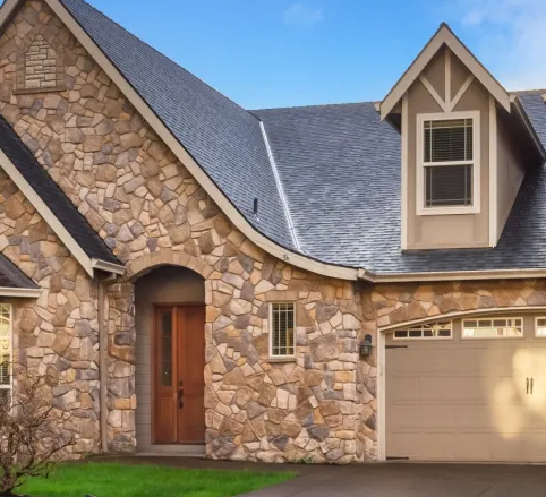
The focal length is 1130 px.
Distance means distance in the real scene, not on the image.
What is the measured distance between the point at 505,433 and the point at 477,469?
105 centimetres

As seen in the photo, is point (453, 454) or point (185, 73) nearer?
point (453, 454)

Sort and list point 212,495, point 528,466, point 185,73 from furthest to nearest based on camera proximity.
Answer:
1. point 185,73
2. point 528,466
3. point 212,495

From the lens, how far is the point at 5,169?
1716 cm

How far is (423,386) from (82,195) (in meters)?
6.21

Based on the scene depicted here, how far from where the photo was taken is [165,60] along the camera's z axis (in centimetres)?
2206

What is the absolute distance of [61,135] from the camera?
60.2ft

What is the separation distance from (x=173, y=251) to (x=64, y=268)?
172 centimetres

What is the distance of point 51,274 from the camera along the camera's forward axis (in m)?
17.2

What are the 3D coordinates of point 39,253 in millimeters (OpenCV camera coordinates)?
(-3597, 67, 17242)

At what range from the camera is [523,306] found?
16.6m

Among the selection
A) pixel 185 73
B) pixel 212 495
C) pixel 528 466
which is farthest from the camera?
pixel 185 73

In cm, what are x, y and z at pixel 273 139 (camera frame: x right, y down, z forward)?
(1, -217, 2276)

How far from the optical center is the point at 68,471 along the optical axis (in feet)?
49.0

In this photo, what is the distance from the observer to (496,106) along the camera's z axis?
17.2 metres

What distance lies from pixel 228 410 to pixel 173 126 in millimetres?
4629

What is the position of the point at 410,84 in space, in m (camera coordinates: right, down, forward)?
(2.09, -2.50, 17.53)

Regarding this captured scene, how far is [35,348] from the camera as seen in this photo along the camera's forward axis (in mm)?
17136

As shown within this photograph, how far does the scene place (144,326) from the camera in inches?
733

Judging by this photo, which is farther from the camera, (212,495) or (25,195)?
(25,195)

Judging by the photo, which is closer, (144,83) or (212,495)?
(212,495)

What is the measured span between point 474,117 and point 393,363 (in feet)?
12.9

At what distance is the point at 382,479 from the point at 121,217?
6.10m
